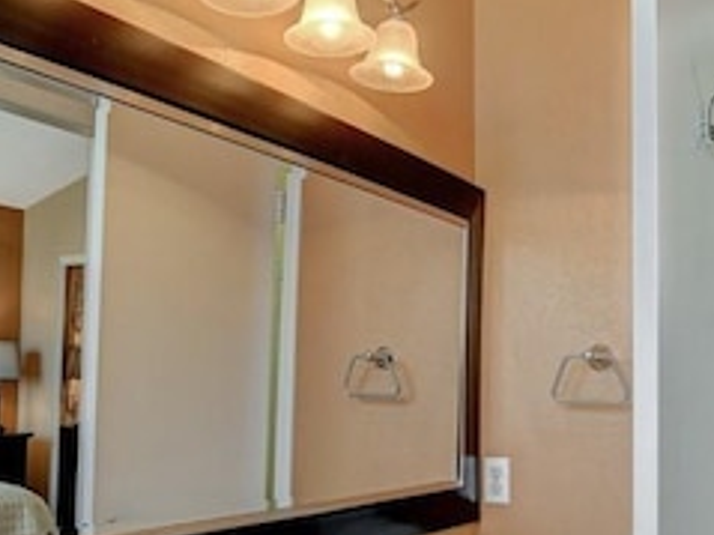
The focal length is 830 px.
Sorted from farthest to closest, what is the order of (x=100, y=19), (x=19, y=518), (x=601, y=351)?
(x=601, y=351)
(x=100, y=19)
(x=19, y=518)

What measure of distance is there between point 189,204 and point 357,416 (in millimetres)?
594

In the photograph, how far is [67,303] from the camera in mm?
1214

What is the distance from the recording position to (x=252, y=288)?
1539 millimetres

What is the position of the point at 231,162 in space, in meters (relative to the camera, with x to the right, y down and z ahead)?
(-0.22, -0.17, 1.50)

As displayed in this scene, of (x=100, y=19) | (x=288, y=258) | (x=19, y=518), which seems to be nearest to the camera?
(x=19, y=518)

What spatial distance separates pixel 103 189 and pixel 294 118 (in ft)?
1.53

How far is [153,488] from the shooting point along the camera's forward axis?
1.28m

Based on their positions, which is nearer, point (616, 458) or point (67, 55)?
point (67, 55)

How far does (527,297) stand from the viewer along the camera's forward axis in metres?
2.09

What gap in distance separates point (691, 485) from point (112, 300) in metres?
0.92

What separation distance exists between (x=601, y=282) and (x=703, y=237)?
2.35 feet

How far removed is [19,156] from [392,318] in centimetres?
92

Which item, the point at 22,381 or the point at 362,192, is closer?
the point at 22,381

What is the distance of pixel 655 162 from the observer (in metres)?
1.16

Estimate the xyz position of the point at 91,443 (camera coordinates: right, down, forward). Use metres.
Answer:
(-0.39, 0.26, 1.20)

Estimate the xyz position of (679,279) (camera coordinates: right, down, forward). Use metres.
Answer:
(0.46, 0.02, 1.19)

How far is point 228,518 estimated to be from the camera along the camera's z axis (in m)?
1.38

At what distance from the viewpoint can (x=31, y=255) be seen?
119cm

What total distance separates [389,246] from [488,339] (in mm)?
431

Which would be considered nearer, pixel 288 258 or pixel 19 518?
pixel 19 518

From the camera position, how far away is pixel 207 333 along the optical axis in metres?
1.45

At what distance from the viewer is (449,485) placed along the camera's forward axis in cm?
195
